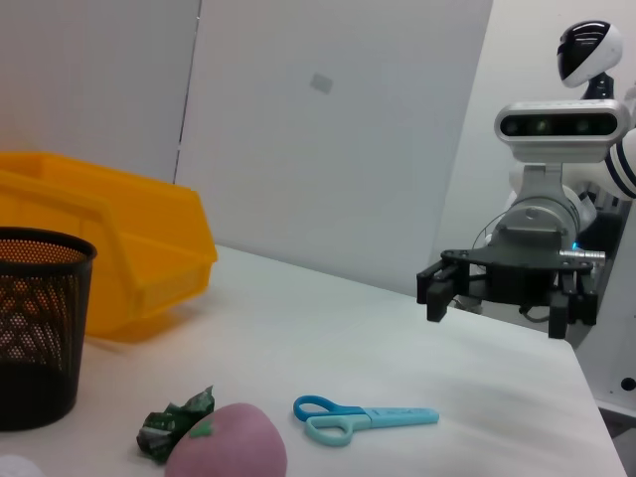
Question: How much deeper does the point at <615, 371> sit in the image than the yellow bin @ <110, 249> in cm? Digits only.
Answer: 160

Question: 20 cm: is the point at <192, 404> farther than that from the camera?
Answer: yes

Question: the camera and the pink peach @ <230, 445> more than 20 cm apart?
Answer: yes

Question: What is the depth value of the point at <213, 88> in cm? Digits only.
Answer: 89

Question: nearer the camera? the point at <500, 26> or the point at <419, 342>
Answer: point at <419, 342>

